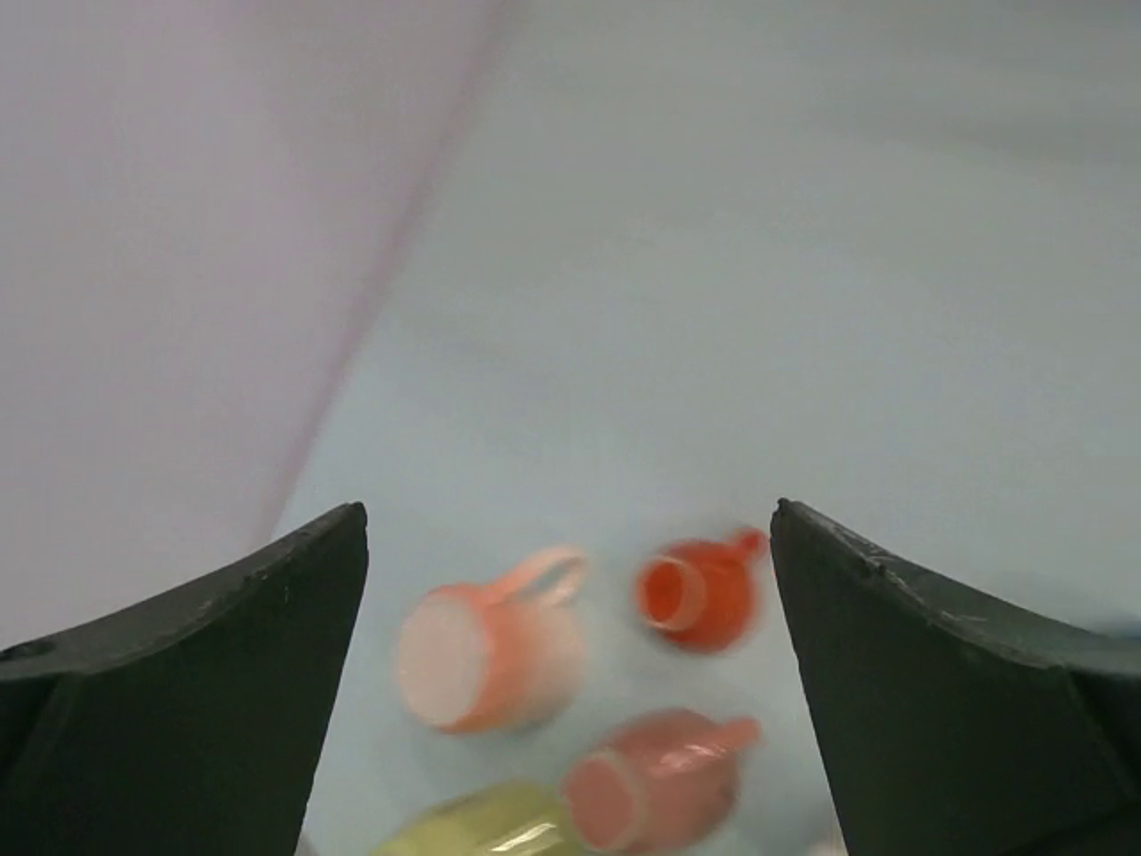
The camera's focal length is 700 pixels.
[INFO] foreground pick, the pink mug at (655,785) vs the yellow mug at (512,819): the pink mug
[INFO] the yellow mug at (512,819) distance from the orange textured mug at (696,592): 0.17 metres
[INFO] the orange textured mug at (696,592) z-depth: 0.35 metres
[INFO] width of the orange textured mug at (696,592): 0.07 metres
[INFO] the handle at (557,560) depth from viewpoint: 0.43 metres
